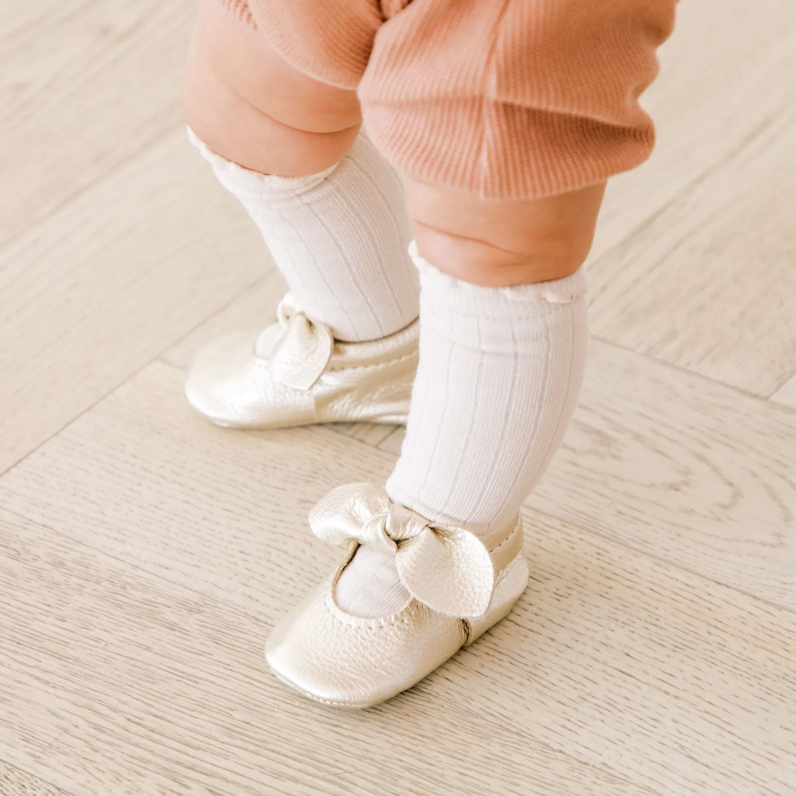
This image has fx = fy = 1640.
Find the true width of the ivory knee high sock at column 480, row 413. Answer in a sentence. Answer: That'd be about 5.9 cm.
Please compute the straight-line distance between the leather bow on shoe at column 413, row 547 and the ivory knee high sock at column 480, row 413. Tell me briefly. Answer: About 6.4 cm.
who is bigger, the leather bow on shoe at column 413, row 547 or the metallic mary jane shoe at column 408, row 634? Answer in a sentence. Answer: That's the metallic mary jane shoe.
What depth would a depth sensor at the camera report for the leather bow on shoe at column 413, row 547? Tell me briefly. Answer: 65.8 cm from the camera.
